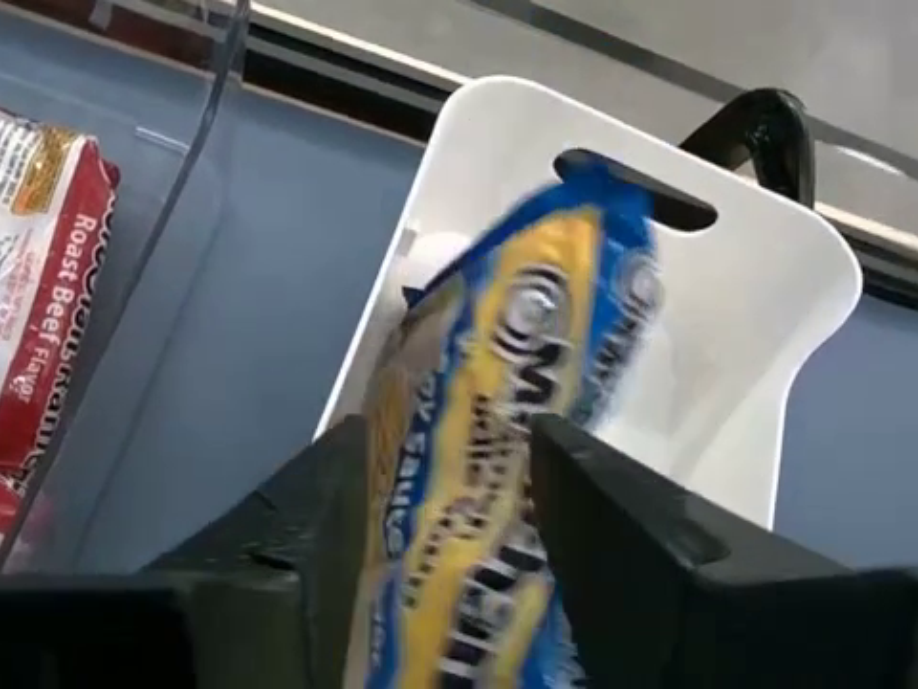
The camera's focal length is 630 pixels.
| the white bin at x=754, y=328 L/R | Right. |
| L/R offset to the yellow-and-blue Maruchan packet at x=505, y=414 | Right: 0.008 m. |
| axial distance tip to the yellow-and-blue Maruchan packet at x=505, y=414 | 0.006 m. |
